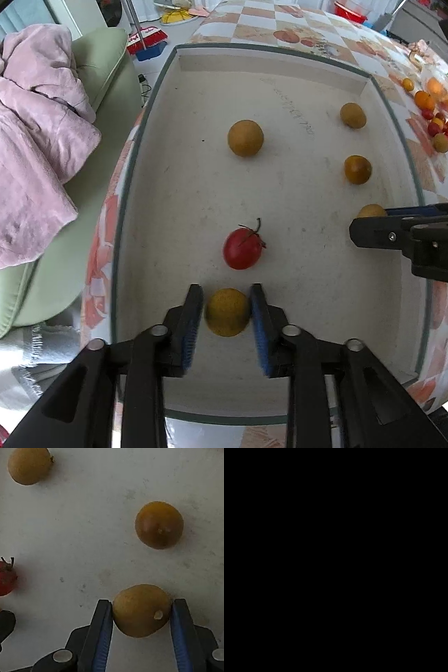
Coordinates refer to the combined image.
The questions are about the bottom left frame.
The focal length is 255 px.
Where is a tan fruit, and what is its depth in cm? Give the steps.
Location: (142, 610)
Edges: (142, 584), (142, 638)
Size in the image = 638 - 584 = 54 px
Actual size ≈ 2.6 cm
Depth = focal length * actual size / size in the image = 255 * 2.6 / 54 = 12.3 cm
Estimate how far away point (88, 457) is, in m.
0.142
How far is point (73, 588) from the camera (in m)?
0.143
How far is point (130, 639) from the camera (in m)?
0.134
